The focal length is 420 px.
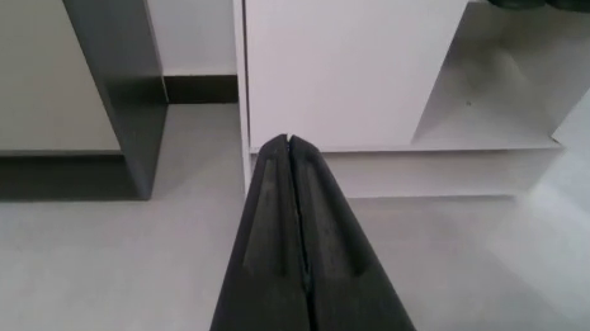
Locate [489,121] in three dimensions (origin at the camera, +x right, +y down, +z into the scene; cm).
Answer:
(34.9, -8.0, 78.6)

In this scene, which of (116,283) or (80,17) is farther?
(116,283)

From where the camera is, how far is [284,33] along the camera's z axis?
0.545 meters

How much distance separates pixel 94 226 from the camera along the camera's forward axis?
2.515 ft

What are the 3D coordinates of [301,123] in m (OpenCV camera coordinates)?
(0.008, -0.067, 0.674)

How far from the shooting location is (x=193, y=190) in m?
0.835

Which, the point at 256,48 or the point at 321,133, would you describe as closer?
the point at 256,48

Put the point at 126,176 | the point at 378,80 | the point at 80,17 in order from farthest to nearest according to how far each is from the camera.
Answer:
1. the point at 126,176
2. the point at 378,80
3. the point at 80,17

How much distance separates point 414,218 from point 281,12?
1.662ft

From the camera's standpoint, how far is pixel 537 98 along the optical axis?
815mm

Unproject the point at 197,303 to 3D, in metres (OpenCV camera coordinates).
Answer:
(-0.170, 0.240, 0.702)

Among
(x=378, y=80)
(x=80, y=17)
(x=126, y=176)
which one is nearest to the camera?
(x=80, y=17)

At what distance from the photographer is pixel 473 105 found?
806mm

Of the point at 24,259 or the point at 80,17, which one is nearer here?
the point at 80,17

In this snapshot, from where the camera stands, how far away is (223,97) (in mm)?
984

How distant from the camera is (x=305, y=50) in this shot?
1.871 ft

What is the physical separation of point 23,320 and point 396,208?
2.344 feet

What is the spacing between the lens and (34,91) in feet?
1.863

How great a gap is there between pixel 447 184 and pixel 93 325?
71.0 centimetres

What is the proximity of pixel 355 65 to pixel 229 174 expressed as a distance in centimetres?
38.1

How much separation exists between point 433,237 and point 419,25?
42.8 cm

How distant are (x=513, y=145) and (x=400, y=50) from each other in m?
0.312

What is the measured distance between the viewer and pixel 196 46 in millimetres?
878
